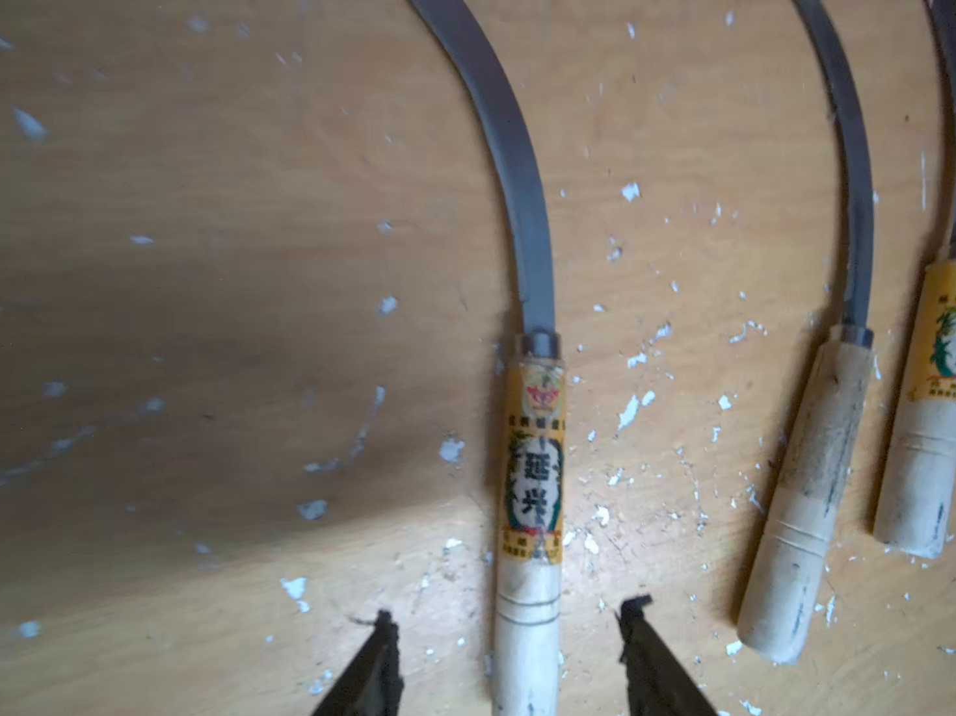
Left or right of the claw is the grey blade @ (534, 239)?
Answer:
Right.
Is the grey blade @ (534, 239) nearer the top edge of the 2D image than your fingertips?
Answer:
Yes.
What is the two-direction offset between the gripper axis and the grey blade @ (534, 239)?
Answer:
Right 0.011 metres / up 0.063 metres.
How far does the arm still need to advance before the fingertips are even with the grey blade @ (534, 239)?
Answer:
0.106 metres.
